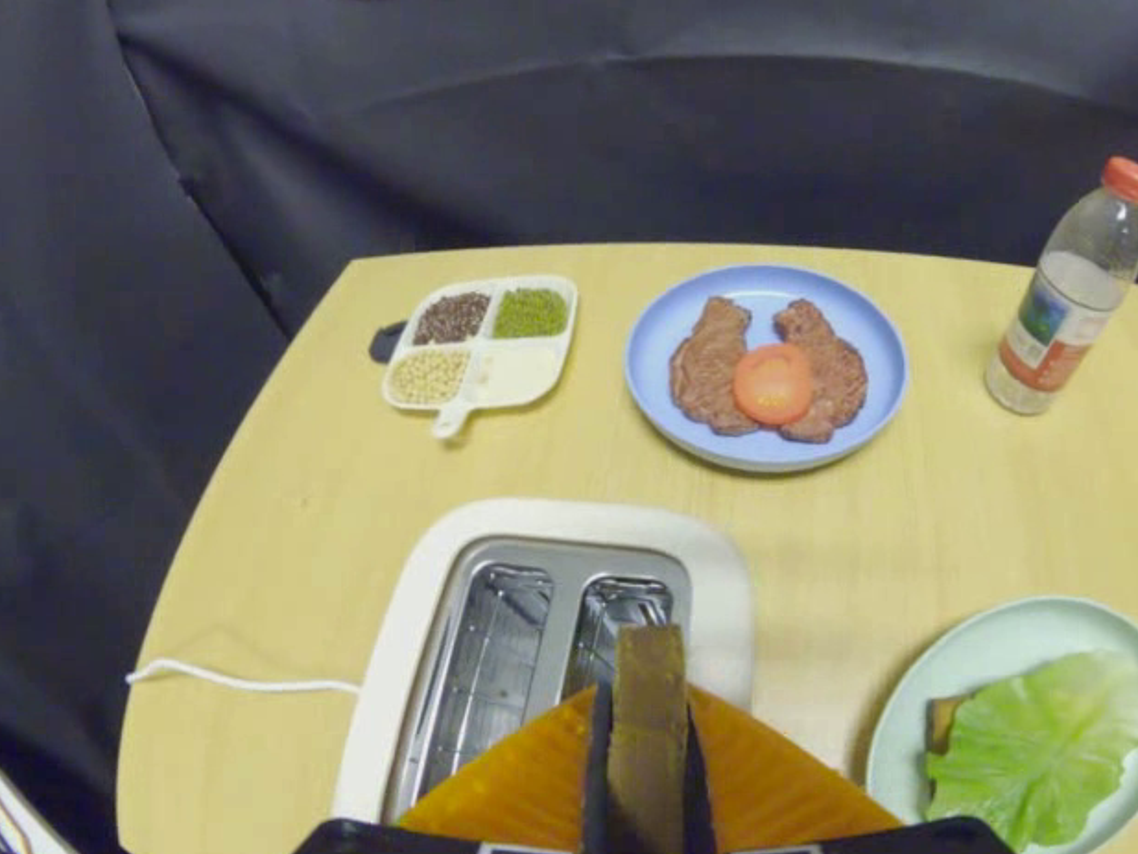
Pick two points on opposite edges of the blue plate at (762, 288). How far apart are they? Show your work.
Real size ≈ 21.0 cm
Opposite edges: (626, 368), (906, 368)
Apparent size = 906 − 626 = 280 px
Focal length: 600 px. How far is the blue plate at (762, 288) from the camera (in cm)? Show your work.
Distance = focal length × real size ÷ apparent size = 600 × 21.0 ÷ 280 = 45.0 cm
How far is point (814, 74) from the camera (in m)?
0.485
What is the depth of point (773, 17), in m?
0.436
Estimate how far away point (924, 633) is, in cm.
31.1
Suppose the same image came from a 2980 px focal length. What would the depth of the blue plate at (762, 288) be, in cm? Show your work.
Distance = focal length × real size ÷ apparent size = 2980 × 21.0 ÷ 280 = 223.5 cm
